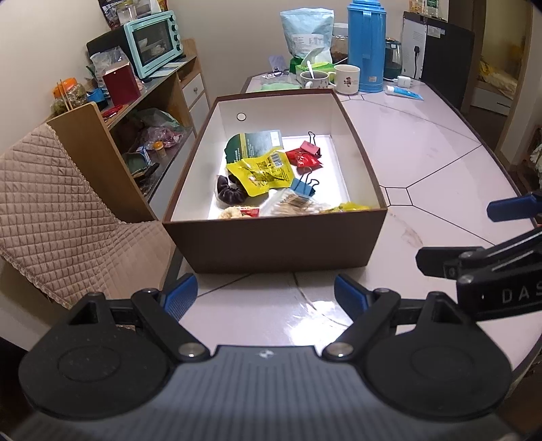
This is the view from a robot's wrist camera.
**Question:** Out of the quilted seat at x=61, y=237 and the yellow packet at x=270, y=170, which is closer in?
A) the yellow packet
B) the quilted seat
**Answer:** A

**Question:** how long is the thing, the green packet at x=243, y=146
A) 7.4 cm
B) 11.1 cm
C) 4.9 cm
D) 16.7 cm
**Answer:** B

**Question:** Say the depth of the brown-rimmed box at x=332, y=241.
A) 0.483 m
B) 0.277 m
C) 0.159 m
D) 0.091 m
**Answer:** B

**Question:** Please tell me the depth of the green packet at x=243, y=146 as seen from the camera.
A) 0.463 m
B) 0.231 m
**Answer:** A

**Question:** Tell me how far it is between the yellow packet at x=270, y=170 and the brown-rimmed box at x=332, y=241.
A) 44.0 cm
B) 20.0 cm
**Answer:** B

